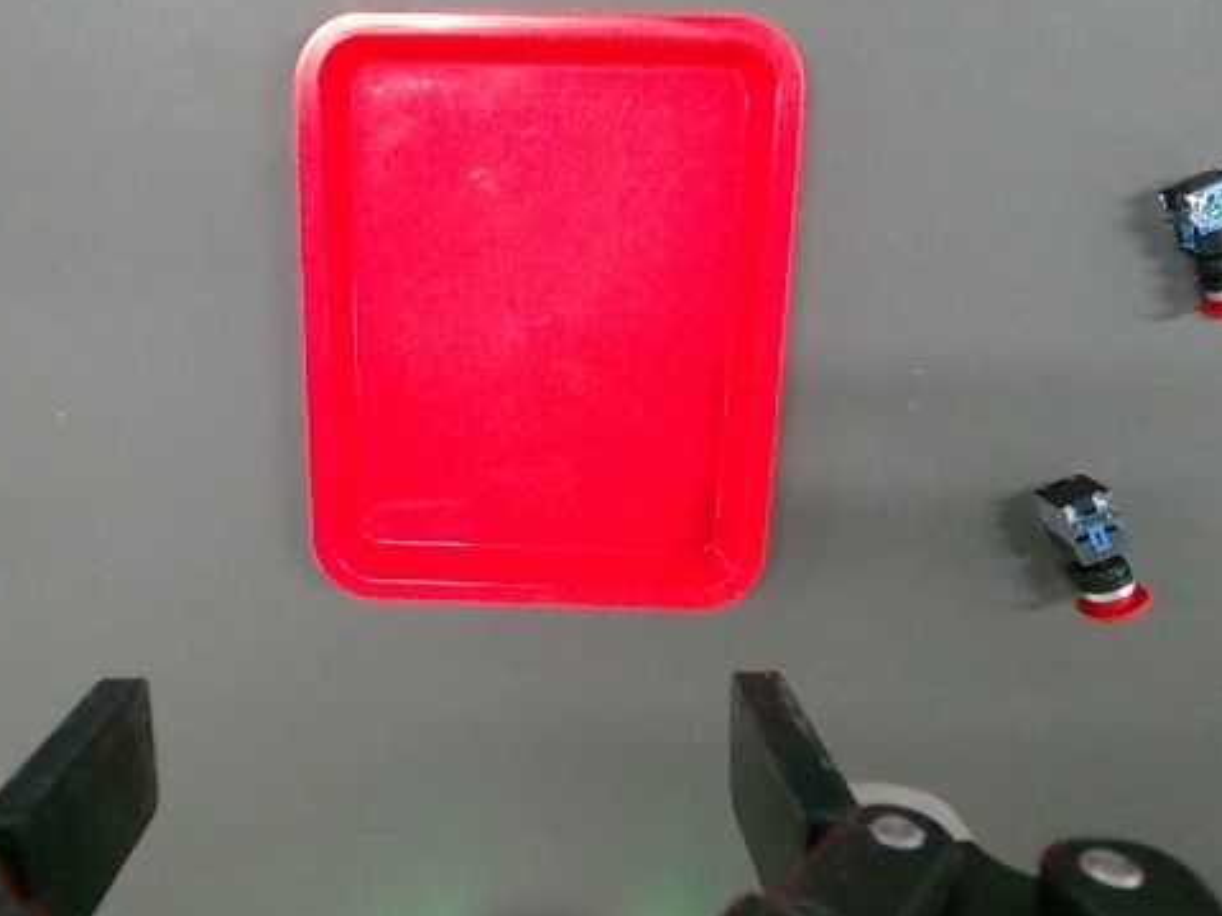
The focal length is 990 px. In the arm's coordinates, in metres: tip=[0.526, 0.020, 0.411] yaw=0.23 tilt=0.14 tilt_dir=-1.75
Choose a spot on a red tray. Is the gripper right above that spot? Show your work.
Red tray: at (549, 307)
Where the gripper would land: (531, 316)
Offset right in the image ~ 0.010 m
Offset up in the image ~ 0.005 m
Image right, in the arm's axes = (cos(yaw), sin(yaw)) = (cos(0.23), sin(0.23)) = (0.974, 0.228)
Image up, in the arm's axes = (-sin(yaw), cos(yaw)) = (-0.228, 0.974)
Move = offset right * image right + offset up * image up = 0.010 * (0.974, 0.228) + 0.005 * (-0.228, 0.974) = (0.009, 0.007) m
Target = tip + move = (0.526, 0.020) + (0.009, 0.007) = (0.535, 0.027) m
Distance to move = sqrt(0.009**2 + 0.007**2) = 0.011 m
Lined up (within 0.02 m)? 0.011 < 0.02, so yes
